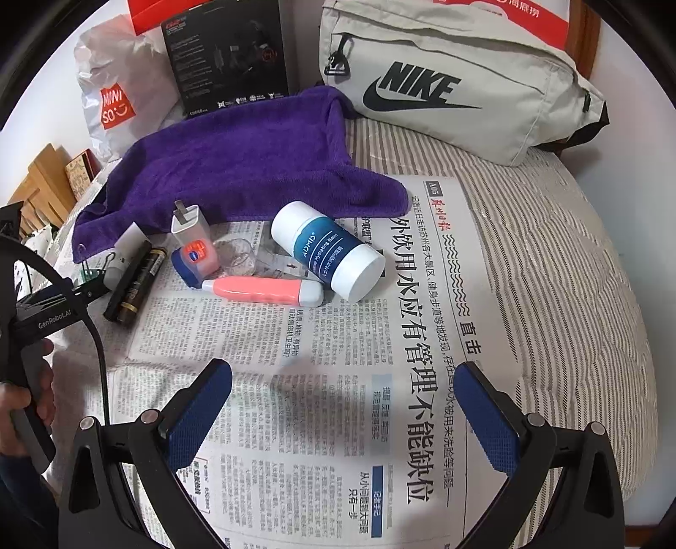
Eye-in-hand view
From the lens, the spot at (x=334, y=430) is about 12.7 cm away.
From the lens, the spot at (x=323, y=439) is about 12.5 cm away.
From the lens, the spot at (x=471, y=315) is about 15.9 cm away.
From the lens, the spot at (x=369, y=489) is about 11.1 cm away.
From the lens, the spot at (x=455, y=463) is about 11.5 cm away.
